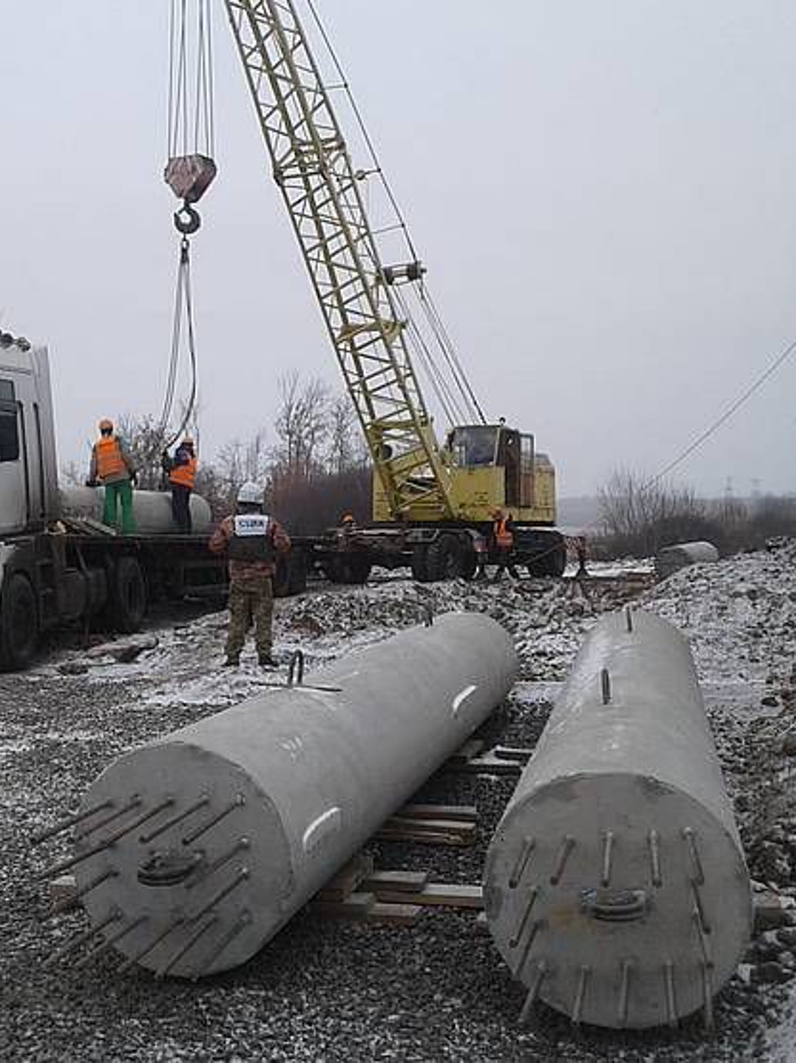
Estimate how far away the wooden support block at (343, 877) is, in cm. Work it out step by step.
Opposite edges: (320, 901), (369, 851)
Actual size ≈ 27.4 cm
Size in pixels = √((369 − 320)² + (901 − 851)²) = 70 px
Focal length ≈ 1280 px
Distance from the camera = focal length × actual size / size in pixels = 1280 × 27.4 / 70 = 501.0 cm
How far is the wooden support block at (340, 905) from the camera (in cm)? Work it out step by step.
Opposite edges: (312, 903), (376, 903)
Actual size ≈ 24.3 cm
Size in pixels = 376 − 312 = 64 px
Distance from the camera = focal length × actual size / size in pixels = 1280 × 24.3 / 64 = 486.0 cm
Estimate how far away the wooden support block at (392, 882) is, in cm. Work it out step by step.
Opposite edges: (365, 879), (427, 882)
Actual size ≈ 24.6 cm
Size in pixels = √((427 − 365)² + (882 − 879)²) = 62 px
Distance from the camera = focal length × actual size / size in pixels = 1280 × 24.6 / 62 = 507.9 cm
